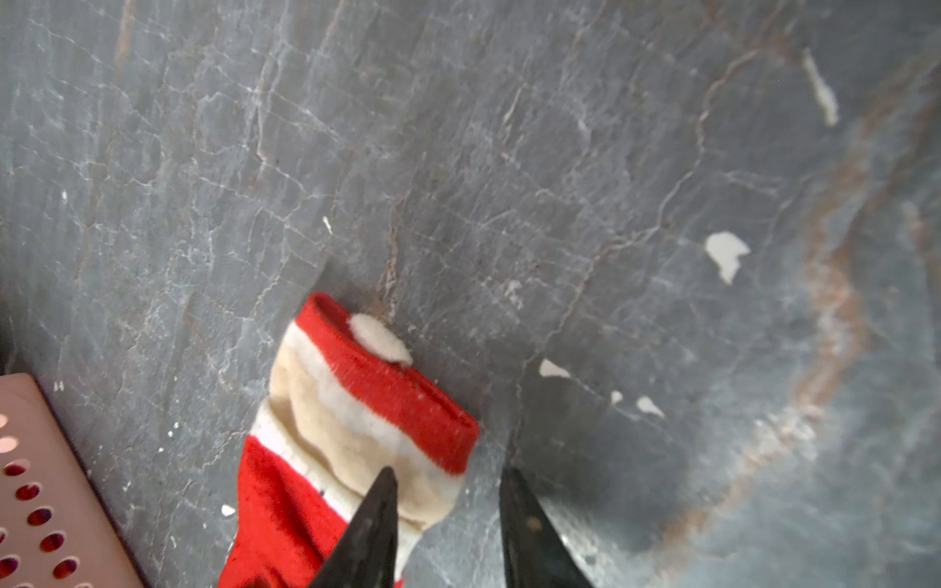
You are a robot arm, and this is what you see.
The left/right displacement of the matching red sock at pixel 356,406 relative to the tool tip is 31 millimeters to the left.
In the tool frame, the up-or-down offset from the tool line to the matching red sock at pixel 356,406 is 14 millimeters up.
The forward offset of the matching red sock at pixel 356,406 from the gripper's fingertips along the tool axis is 14 millimeters.
